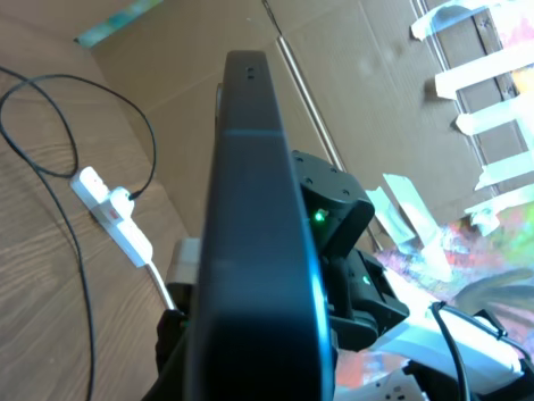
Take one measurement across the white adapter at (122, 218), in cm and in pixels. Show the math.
True span: about 20.0 cm
Endpoints: (83, 169), (151, 253)
Span in pixels = sqrt((151 - 83)^2 + (253 - 169)^2) = 108 px
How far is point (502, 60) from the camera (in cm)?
83.1
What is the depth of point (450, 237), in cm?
94.5
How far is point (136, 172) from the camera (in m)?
0.889
